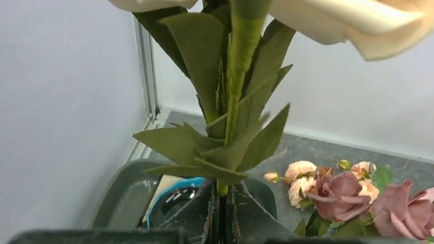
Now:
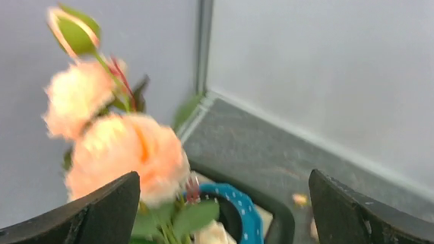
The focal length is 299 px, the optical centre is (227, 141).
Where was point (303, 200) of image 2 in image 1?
[275, 176]
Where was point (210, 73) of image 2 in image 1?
[159, 88]
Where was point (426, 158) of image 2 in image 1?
[367, 114]
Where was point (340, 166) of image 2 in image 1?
[298, 142]
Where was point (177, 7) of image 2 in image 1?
[116, 21]
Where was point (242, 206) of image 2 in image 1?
hidden
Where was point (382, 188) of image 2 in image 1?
[340, 152]
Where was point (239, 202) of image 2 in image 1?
hidden
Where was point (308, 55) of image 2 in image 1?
hidden
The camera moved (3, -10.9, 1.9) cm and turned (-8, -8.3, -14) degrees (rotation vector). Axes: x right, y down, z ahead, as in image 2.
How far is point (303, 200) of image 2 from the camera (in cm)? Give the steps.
Same point in image 1: (275, 176)
Lens distortion: small
With the camera's turn undone = (275, 176) rotated by (8, 8.3, 14) degrees = (315, 151)
Parallax in y = 151 − 200 = -49 px
Pixels from centre = 151 − 141 = 10 px
Depth = (focal length × move down − pixels from centre × move ahead) ÷ parallax = (299 × (-10.9) − 10 × 1.9) ÷ (-49) = (-3259.1 − 19) ÷ (-49) = -3278.1 ÷ (-49) = 66.9 cm
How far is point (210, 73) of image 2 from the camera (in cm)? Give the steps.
Same point in image 1: (159, 88)
Lens distortion: small
With the camera's turn undone = (159, 88) rotated by (8, 8.3, 14) degrees = (221, 35)
Parallax in y = 35 − 73 = -38 px
Pixels from centre = 35 − 141 = -106 px
Depth = (focal length × move down − pixels from centre × move ahead) ÷ parallax = (299 × (-10.9) − (-106) × 1.9) ÷ (-38) = (-3259.1 − (-201.4)) ÷ (-38) = -3057.7 ÷ (-38) = 80.5 cm
